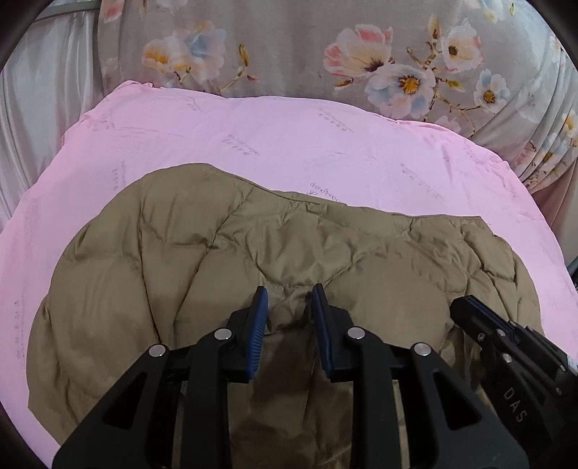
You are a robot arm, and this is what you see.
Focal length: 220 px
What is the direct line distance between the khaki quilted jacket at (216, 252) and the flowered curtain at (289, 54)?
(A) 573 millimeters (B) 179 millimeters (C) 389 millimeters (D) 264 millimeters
(A) 573 millimeters
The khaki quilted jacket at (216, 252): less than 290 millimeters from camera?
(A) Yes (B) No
(A) Yes
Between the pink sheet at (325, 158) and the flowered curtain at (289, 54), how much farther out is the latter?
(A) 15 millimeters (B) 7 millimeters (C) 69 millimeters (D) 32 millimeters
(C) 69 millimeters
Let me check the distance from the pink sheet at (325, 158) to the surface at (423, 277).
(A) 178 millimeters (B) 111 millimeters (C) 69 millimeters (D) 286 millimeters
(D) 286 millimeters
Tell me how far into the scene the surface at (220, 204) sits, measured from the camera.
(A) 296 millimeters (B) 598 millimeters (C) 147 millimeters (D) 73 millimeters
(C) 147 millimeters
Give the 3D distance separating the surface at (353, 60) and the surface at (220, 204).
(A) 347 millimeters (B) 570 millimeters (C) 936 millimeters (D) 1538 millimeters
(B) 570 millimeters
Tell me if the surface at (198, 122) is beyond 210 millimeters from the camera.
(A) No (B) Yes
(B) Yes
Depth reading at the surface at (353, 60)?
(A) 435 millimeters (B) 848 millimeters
(A) 435 millimeters
